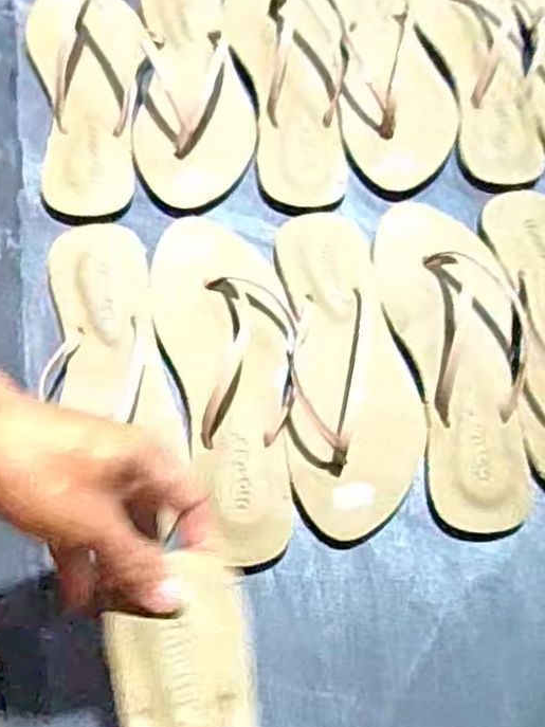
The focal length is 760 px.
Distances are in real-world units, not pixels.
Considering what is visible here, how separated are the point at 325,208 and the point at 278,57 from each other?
0.137 meters

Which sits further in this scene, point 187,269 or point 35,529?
point 187,269

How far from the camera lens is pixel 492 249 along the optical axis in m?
0.579

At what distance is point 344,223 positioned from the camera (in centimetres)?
57.6

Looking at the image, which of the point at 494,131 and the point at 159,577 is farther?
the point at 494,131

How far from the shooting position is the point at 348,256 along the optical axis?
559 millimetres

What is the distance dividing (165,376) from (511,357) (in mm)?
239

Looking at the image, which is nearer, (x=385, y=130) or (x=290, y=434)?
(x=290, y=434)

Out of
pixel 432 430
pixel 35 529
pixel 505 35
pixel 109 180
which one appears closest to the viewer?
pixel 35 529

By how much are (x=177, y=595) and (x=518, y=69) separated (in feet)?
1.692

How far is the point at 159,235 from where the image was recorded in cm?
55.4

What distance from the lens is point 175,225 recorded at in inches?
22.05

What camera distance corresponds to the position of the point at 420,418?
1.671 feet

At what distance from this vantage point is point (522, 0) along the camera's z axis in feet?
2.203

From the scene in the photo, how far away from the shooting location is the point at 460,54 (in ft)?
2.130

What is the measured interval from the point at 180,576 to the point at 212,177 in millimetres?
329

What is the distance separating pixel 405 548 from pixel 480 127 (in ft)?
1.131

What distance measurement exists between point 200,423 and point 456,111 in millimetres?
334

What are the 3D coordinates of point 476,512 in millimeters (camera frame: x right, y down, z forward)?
(133, 98, 490)

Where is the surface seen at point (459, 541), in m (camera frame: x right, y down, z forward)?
(0.122, 0.116, 0.486)

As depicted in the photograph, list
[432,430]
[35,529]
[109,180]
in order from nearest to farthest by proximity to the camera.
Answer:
[35,529] < [432,430] < [109,180]

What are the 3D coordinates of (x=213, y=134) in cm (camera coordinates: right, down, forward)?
(-4.6, -17.3, 59.8)

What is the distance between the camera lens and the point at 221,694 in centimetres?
34.7
